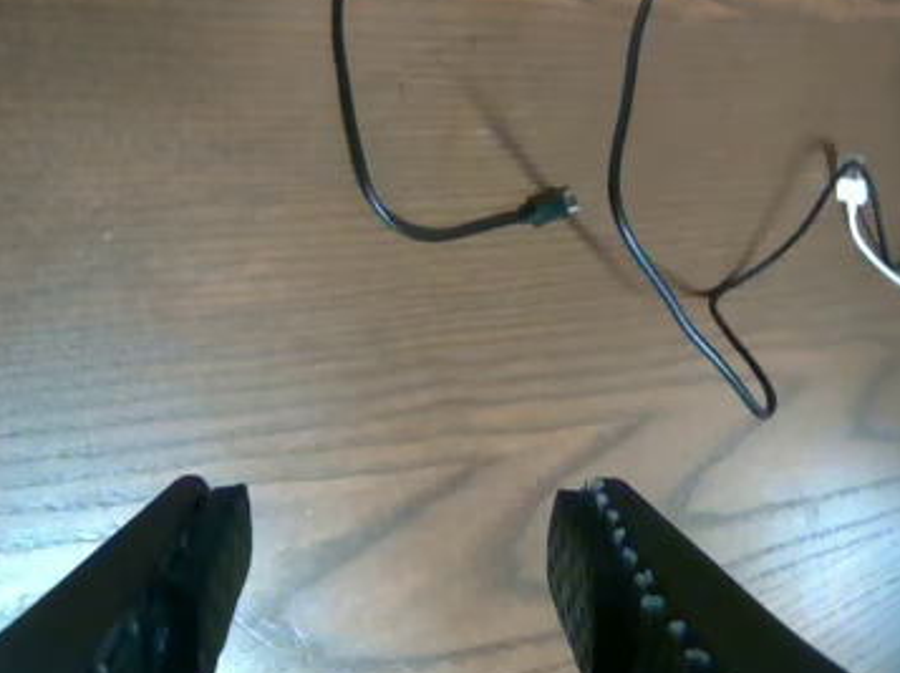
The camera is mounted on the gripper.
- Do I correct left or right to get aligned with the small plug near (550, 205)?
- Pretty sure it's right.
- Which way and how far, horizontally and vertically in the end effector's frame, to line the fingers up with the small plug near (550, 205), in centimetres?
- It's 6 centimeters right and 6 centimeters down.
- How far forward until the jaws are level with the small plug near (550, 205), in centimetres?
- 23 centimeters more.
